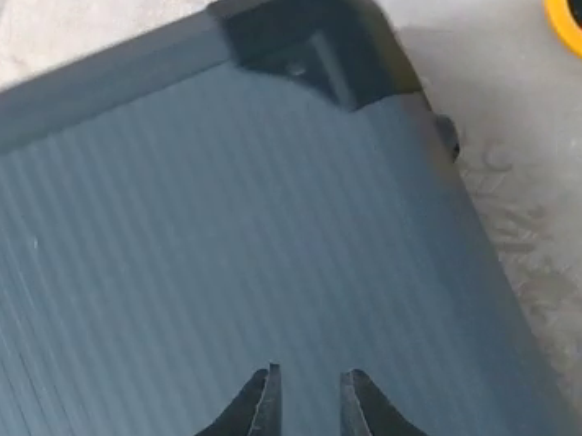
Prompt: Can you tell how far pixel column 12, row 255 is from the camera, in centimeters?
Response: 18.0 centimeters

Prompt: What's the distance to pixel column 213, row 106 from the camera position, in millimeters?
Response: 192 millimeters

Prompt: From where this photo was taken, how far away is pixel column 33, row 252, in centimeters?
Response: 18.1 centimeters

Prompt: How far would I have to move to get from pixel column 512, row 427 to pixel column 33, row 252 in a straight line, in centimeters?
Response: 12.7 centimeters

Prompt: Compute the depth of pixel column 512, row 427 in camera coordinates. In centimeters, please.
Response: 17.4 centimeters

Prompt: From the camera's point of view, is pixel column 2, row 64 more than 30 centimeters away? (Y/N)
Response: Y

